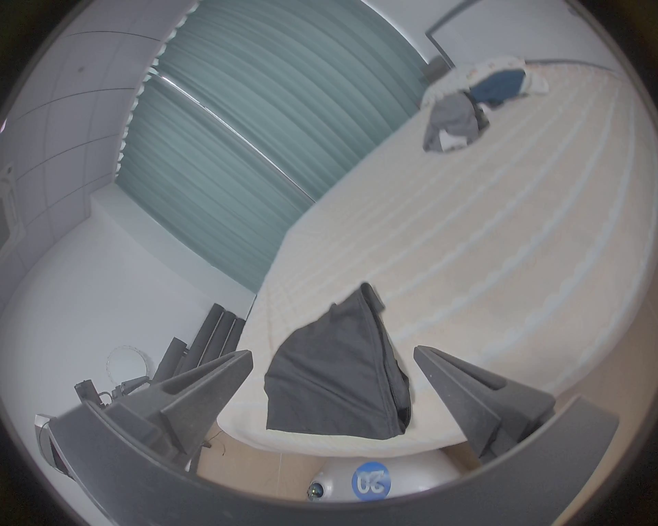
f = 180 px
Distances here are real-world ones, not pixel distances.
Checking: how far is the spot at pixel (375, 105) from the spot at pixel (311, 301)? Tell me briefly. That's roughly 1.66m.
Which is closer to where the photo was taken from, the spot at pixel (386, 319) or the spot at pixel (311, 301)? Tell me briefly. Should be the spot at pixel (386, 319).
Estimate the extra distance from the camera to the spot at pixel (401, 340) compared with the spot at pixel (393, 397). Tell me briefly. Roughly 0.05m.
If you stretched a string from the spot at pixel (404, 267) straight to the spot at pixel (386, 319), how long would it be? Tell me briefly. Estimated: 0.10m.
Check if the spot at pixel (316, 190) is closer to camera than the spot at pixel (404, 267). No.
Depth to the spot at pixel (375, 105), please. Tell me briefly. Roughly 1.17m from the viewpoint.
